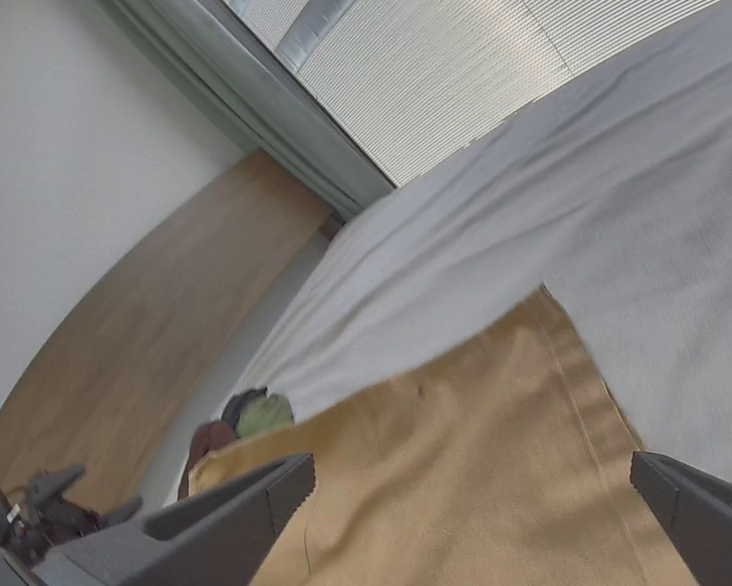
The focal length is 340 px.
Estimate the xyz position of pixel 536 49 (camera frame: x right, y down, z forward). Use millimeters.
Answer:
(452, -721, 773)

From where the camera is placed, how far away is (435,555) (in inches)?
6.57

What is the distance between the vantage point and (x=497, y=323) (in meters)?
0.258

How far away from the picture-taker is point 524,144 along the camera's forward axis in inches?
21.43

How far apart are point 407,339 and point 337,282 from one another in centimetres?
46.3

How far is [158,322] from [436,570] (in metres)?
1.005

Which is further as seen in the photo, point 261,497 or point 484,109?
point 484,109

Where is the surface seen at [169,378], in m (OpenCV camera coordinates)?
(-0.543, 0.226, 0.908)

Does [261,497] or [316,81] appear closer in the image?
[261,497]

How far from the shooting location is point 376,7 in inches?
35.38

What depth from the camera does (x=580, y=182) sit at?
312mm

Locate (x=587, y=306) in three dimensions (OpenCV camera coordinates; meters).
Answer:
(0.152, 0.010, 0.203)

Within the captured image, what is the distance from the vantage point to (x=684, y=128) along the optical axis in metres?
0.221

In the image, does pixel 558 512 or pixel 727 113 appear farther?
pixel 727 113

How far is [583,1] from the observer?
24.35 inches

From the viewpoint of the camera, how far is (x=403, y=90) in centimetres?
105.1

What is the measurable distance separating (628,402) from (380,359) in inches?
11.36

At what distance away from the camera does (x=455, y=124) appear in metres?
1.051

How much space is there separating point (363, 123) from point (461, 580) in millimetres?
1315

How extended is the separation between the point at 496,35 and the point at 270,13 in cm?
82.9

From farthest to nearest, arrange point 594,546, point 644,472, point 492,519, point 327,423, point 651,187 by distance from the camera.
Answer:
point 327,423 → point 651,187 → point 492,519 → point 594,546 → point 644,472

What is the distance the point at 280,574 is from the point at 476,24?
1.224 meters

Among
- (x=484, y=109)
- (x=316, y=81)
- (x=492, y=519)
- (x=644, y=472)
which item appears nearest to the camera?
(x=644, y=472)
